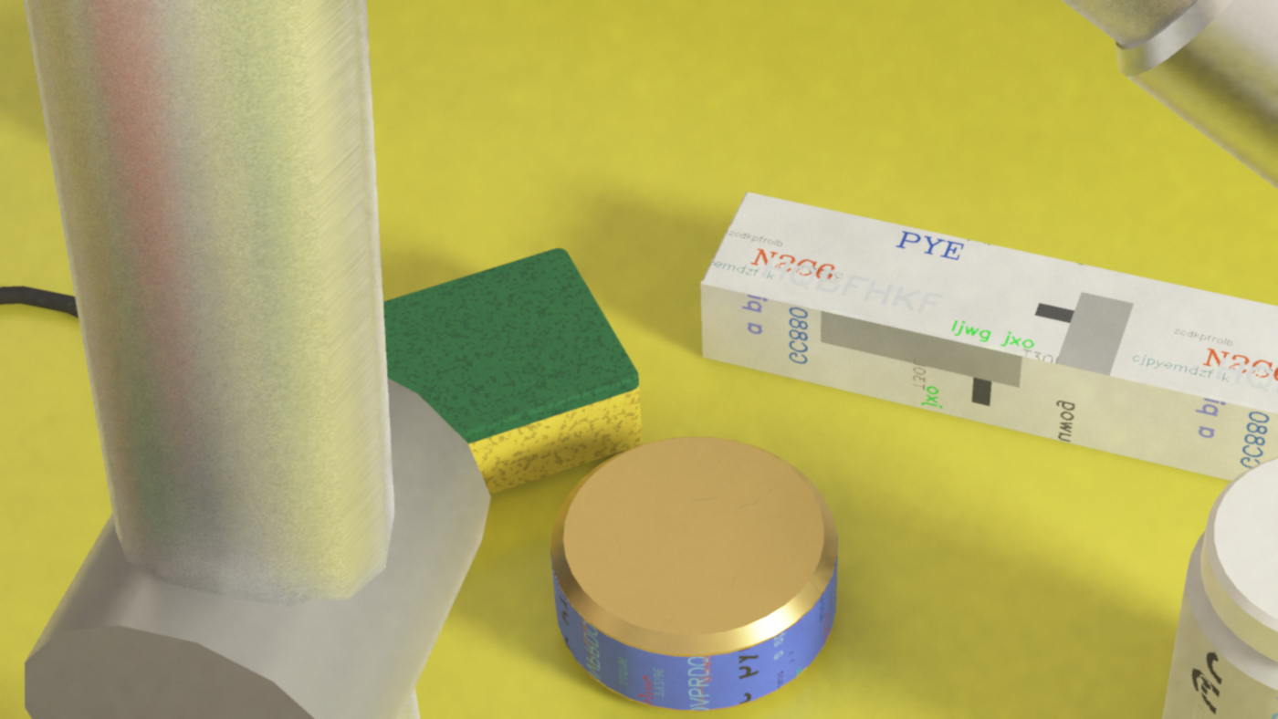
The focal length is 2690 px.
Looking through the camera, the can located at x=695, y=573 is about 78 cm away.
The distance from the camera to the surface at x=246, y=481 is 54 cm.
The range from the camera to the surface at x=319, y=270 is 51 cm.
The estimated depth of the surface at x=957, y=410 from the camera is 87 cm.
Along the camera's viewing axis, the surface at x=550, y=129 is 98 cm out.
From the viewpoint of this photo, the surface at x=977, y=429 is 87 cm away.
Between the surface at x=433, y=65 and the surface at x=1257, y=147, the more distant from the lens is the surface at x=433, y=65.
